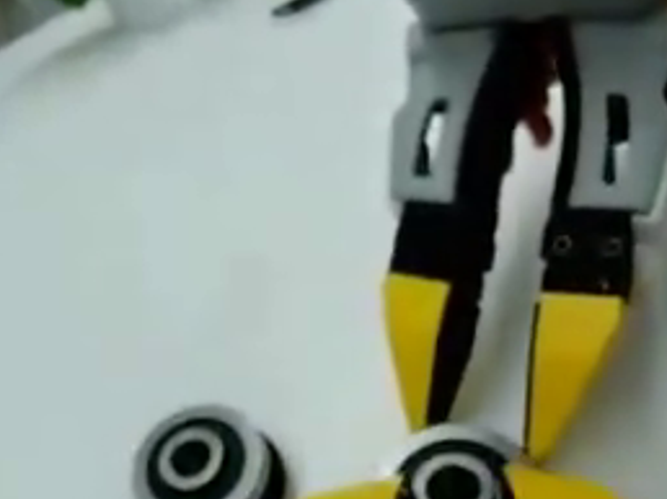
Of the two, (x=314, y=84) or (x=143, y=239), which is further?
(x=314, y=84)

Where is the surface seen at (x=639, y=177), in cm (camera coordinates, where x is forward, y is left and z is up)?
(12.2, -7.7, 1.8)

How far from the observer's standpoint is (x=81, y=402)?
0.192 m

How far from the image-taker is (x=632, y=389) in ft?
0.486

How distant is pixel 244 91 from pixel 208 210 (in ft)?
0.519

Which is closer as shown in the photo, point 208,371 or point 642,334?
point 642,334

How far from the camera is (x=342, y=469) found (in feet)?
0.499

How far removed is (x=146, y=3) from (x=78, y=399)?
0.667m

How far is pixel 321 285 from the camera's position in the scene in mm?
217

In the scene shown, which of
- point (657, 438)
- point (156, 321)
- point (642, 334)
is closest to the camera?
point (657, 438)

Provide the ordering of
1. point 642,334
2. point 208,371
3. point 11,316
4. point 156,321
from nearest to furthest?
point 642,334 → point 208,371 → point 156,321 → point 11,316

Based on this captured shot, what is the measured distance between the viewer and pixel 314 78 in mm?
397

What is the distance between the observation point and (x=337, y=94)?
36.3cm

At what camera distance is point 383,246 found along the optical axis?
8.95 inches

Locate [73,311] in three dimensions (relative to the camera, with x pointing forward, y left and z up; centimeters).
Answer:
(23.7, 12.3, -2.9)

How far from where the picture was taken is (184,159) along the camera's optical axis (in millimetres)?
332

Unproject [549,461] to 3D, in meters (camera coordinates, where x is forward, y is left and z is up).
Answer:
(0.138, -0.058, -0.061)

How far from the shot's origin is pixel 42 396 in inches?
7.80

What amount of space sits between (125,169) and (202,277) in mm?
148

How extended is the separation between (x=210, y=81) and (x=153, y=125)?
0.258 feet

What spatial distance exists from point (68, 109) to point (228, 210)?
0.321m

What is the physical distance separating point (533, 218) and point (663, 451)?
11.8cm

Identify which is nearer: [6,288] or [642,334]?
[642,334]
